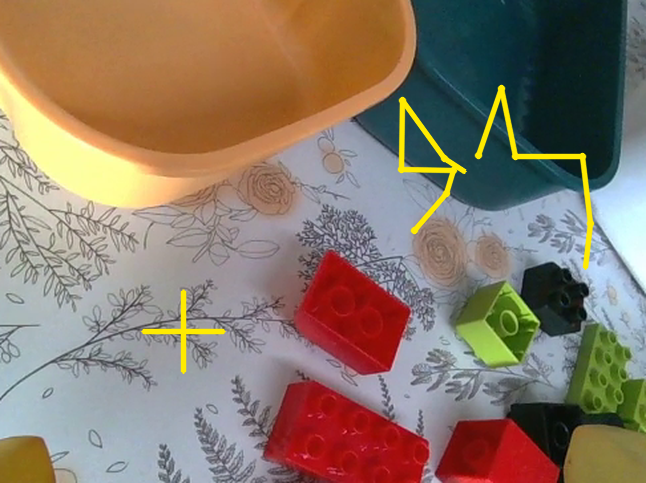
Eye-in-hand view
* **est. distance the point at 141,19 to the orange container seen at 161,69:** 25 millimeters
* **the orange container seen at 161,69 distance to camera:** 223 millimeters
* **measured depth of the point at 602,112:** 311 millimeters
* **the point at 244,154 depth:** 156 millimeters
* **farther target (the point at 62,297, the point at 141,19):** the point at 141,19
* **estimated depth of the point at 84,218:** 189 millimeters
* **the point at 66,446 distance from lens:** 163 millimeters
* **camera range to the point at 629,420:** 305 millimeters
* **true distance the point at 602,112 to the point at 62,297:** 302 millimeters
